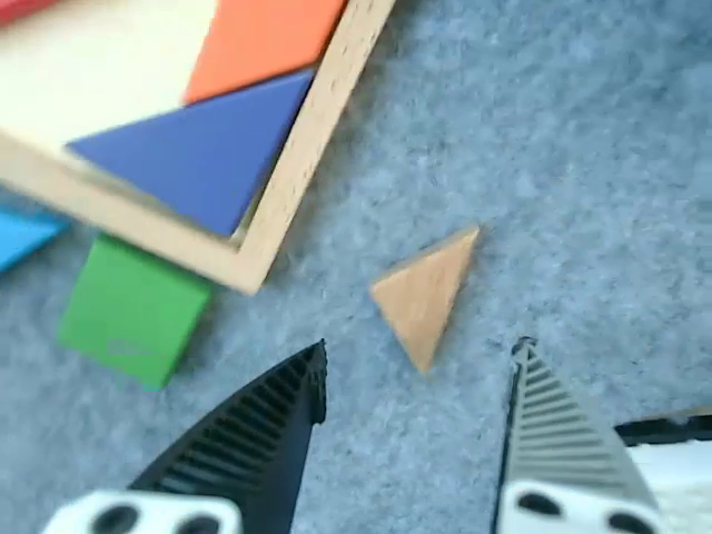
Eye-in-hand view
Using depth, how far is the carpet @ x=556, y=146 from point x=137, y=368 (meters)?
~0.136 metres.

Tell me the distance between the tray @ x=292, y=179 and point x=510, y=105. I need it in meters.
~0.059 metres.

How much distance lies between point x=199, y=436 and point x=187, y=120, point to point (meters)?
~0.076 metres.

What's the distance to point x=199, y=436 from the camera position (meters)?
~0.089 metres.

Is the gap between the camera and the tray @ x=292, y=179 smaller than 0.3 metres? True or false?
True.

